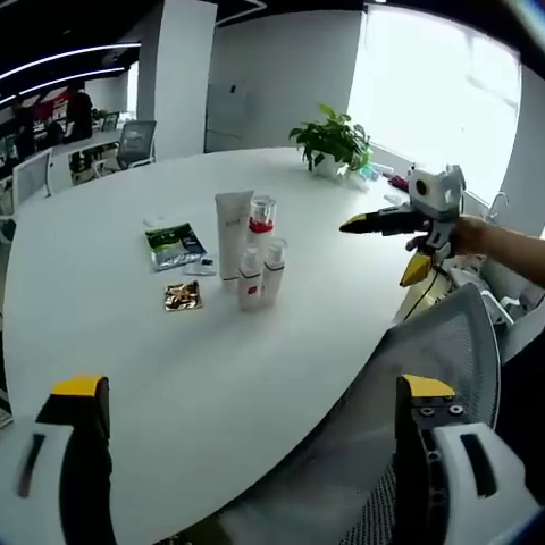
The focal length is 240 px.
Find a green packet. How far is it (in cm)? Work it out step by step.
Location: (176, 246)
Edge pixels: (151, 251), (198, 240)
Apparent span = √((198 - 151)² + (251 - 240)²) = 48 px
Actual span ≈ 11.0 cm
Distance = focal length · actual span / apparent span = 240 · 11.0 / 48 = 55.0 cm
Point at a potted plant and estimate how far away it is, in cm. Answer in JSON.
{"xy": [335, 142], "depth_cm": 91.7}
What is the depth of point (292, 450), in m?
0.241
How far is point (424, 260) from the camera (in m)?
0.216
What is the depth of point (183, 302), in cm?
40.3
